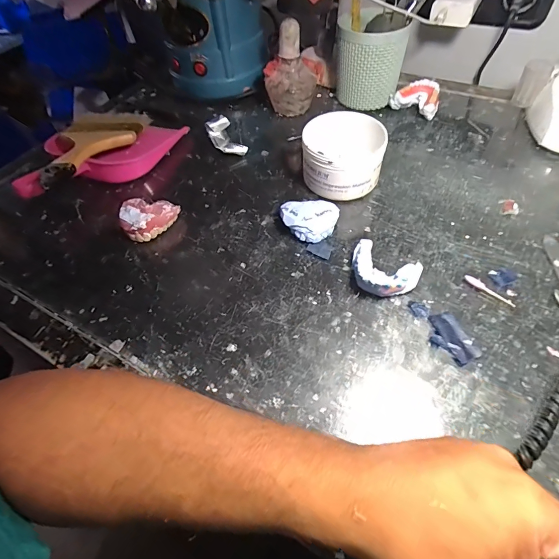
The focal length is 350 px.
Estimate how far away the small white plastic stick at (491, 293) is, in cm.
31.8
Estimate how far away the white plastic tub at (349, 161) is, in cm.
40.2
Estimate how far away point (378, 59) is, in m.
0.460
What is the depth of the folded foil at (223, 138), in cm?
47.7
